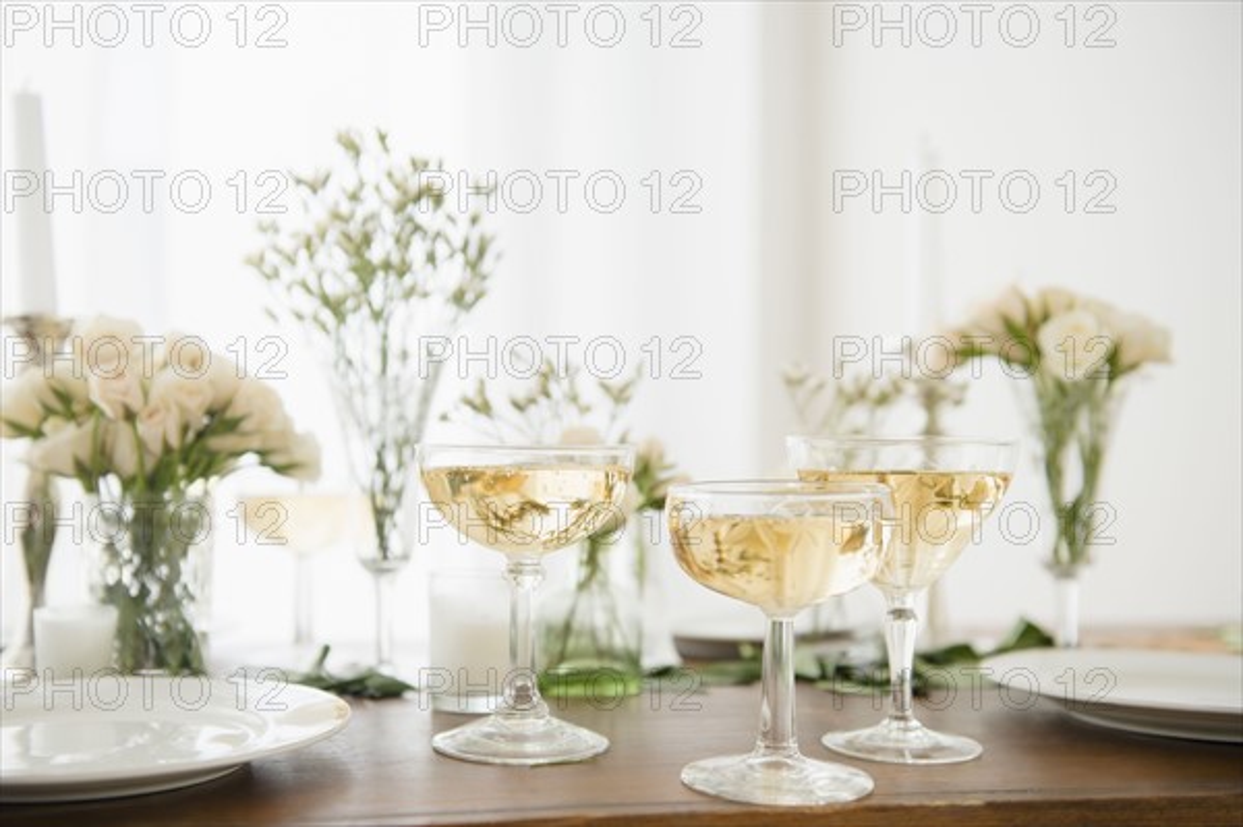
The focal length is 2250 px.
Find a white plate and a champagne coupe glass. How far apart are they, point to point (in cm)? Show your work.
White plate: at (1134, 689), depth ≈ 119.1 cm
Champagne coupe glass: at (912, 558), depth ≈ 110.0 cm
Offset in the image plane ≈ 14.9 cm
Depth offset = 119.1 - 110.0 = 9.1 cm
Total distance = √(offset in the image plane² + depth offset²) = √(14.9² + 9.1²) = 17.5 cm
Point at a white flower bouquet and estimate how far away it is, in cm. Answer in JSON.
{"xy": [1067, 390], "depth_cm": 139.0}
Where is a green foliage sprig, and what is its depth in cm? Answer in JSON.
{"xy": [378, 297], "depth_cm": 133.1}
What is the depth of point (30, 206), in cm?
128.5
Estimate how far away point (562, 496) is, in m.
1.074
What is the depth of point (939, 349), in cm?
142.1
